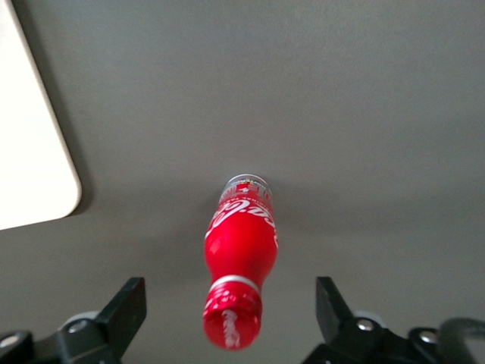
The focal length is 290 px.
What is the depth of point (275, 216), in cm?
30.7
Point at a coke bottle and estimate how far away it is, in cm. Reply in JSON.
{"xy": [239, 262], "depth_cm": 15.4}
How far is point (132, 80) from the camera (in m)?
0.274
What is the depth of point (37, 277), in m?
0.329
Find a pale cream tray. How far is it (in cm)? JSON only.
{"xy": [31, 145], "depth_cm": 28.8}
